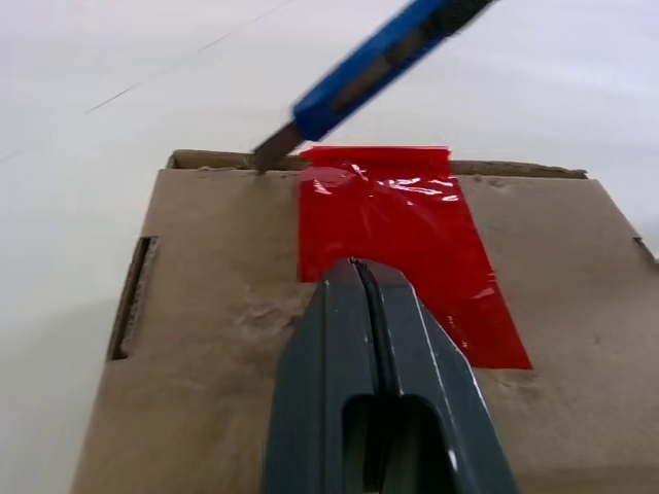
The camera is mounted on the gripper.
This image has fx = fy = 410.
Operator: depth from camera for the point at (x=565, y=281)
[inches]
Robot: 4.5
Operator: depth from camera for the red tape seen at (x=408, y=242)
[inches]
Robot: 4.4
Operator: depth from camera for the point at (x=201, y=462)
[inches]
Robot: 2.8
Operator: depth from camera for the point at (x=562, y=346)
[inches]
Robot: 3.9
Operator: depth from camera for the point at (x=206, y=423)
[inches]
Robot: 3.0
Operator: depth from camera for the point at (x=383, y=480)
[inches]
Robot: 2.5
